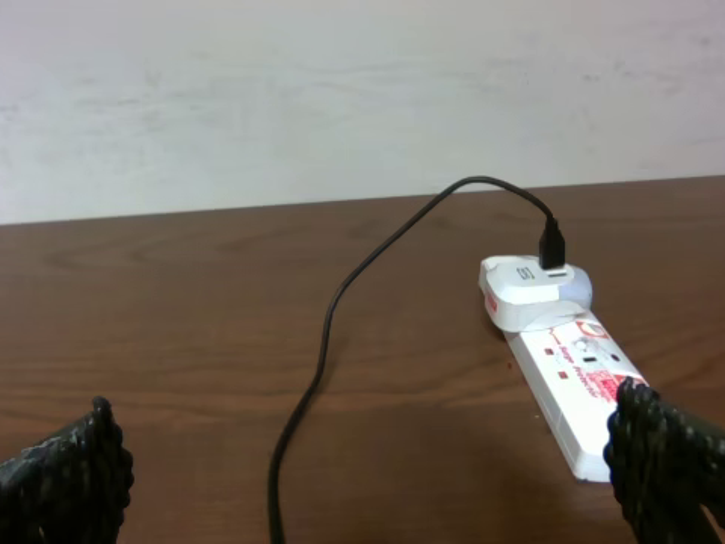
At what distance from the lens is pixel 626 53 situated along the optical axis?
0.54m

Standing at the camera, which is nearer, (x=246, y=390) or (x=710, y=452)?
(x=710, y=452)

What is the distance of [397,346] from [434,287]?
0.09 meters

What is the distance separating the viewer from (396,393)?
33.2 cm

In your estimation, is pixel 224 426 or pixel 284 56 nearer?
pixel 224 426

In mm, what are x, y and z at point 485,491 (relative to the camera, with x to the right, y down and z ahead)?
(66, 119, 265)

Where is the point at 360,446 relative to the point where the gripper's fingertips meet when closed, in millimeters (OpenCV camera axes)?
(0, 71, 200)

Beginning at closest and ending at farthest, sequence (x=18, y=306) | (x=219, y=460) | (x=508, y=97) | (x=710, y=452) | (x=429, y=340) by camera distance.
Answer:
1. (x=710, y=452)
2. (x=219, y=460)
3. (x=429, y=340)
4. (x=18, y=306)
5. (x=508, y=97)

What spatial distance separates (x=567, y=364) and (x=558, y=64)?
15.36 inches

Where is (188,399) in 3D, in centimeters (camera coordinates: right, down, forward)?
(-12.0, 8.8, 33.7)

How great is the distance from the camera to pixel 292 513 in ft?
0.85

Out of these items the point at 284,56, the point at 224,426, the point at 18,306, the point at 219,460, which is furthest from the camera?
the point at 284,56

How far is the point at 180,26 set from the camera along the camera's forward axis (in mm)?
509

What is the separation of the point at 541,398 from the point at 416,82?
385mm

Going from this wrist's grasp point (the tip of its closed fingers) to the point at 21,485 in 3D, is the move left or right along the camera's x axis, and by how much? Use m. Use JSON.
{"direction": "left", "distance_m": 0.047}

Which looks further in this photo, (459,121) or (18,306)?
(459,121)

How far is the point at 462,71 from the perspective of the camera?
54.7 cm

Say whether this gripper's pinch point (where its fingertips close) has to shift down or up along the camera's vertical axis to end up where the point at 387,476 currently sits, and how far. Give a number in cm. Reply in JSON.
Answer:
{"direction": "down", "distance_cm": 8.1}

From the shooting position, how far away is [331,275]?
0.47m

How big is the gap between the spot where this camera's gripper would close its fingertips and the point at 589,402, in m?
0.23

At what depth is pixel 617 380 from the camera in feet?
0.96

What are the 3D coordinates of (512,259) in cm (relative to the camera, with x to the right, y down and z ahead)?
(10.9, -0.9, 35.8)

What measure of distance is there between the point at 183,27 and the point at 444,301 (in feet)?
1.29

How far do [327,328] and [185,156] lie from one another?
0.32 metres

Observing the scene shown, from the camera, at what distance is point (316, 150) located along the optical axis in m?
0.59

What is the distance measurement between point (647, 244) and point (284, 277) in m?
0.36

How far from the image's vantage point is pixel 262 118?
56.2 cm
